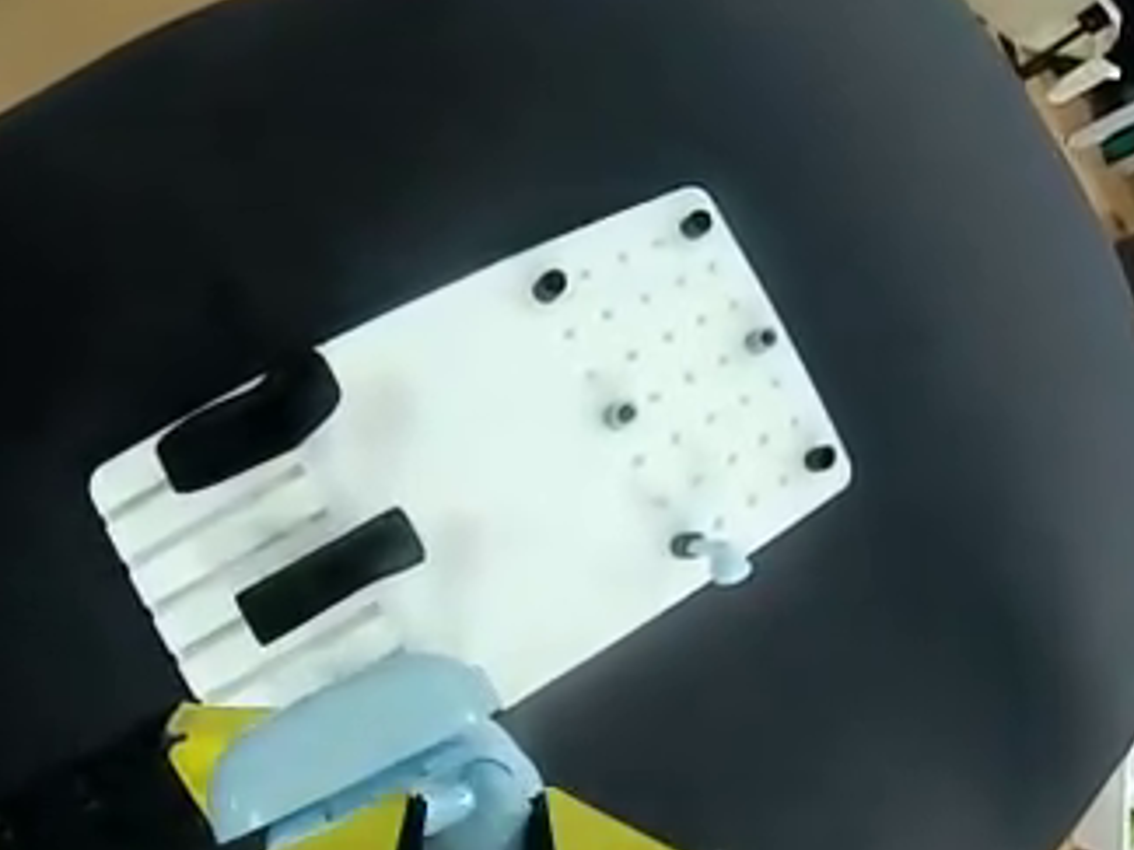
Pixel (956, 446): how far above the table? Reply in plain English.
Its height is 0.0 centimetres.
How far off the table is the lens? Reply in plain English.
The camera is at 28.4 centimetres.
